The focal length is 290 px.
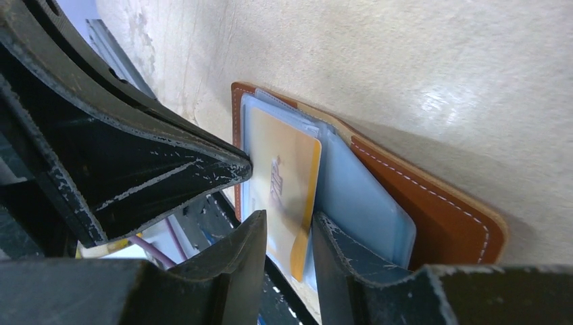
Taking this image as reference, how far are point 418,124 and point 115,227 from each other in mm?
140

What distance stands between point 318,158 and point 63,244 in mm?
112

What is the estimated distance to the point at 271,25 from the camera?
143 mm

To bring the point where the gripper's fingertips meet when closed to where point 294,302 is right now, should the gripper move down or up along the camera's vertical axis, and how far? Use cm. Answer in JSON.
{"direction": "down", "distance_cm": 7.2}

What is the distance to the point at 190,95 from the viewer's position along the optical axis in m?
0.25

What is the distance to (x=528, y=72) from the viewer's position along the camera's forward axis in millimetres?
72

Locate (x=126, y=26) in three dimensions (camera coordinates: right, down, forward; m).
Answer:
(-0.197, -0.166, 0.346)

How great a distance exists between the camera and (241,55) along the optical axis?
17.1 cm

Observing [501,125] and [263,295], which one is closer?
[501,125]

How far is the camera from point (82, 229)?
125mm

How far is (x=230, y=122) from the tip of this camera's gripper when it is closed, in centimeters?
9.2

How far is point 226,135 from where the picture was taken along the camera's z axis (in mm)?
219

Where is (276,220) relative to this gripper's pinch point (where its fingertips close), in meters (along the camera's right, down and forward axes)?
(-0.007, 0.004, 0.019)

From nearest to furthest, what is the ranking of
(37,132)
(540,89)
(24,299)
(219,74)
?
(24,299) → (540,89) → (37,132) → (219,74)

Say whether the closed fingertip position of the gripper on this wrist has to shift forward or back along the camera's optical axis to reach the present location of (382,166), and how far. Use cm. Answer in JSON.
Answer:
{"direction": "back", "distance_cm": 3.9}

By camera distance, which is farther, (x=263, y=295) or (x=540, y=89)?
(x=263, y=295)

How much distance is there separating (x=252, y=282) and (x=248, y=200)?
105 mm

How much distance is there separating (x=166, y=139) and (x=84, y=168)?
3.5cm

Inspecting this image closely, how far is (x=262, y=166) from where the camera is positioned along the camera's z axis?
0.544 ft

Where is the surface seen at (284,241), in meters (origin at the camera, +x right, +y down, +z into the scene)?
(-0.004, 0.042, 0.166)

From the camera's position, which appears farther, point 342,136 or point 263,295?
point 263,295

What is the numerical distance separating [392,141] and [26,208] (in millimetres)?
136

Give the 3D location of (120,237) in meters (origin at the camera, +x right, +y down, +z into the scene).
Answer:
(-0.082, 0.034, 0.138)

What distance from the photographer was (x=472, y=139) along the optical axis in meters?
0.09

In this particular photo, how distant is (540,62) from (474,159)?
0.03 metres

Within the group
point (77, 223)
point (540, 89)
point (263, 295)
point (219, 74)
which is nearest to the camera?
point (540, 89)

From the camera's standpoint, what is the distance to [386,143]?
0.11 meters
